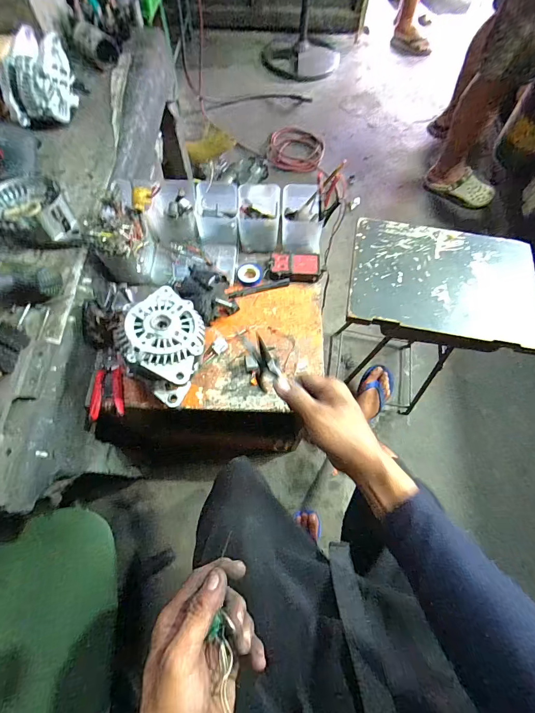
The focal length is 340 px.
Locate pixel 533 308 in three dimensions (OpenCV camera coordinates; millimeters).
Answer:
(556, -100, 715)

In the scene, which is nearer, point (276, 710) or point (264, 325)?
point (276, 710)

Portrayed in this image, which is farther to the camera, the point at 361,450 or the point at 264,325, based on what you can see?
the point at 264,325

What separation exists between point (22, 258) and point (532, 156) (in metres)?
2.028

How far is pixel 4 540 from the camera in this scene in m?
0.684

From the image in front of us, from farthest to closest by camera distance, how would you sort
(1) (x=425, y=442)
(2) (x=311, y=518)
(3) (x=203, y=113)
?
(3) (x=203, y=113), (1) (x=425, y=442), (2) (x=311, y=518)

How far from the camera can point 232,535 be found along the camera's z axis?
1.595ft

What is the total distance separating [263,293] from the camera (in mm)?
733

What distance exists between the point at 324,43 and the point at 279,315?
2.331 meters

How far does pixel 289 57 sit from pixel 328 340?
1.906 metres

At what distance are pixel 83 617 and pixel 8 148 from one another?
95.7 cm

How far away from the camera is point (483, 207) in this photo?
64.15 inches

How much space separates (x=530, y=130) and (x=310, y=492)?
5.959 feet

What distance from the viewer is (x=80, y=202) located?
73.8cm

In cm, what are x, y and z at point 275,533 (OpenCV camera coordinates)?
(1.1, 26.6, 51.1)

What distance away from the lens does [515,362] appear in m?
1.186

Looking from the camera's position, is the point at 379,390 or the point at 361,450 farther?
the point at 379,390

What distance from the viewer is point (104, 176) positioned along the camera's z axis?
0.772m

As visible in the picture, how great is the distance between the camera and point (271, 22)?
2.025m

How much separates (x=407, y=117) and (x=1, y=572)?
8.384 ft

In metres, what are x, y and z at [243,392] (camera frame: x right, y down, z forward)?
(-0.044, 0.068, 0.644)

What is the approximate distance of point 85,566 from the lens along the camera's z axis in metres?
0.679

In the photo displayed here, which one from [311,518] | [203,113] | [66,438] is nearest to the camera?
[66,438]
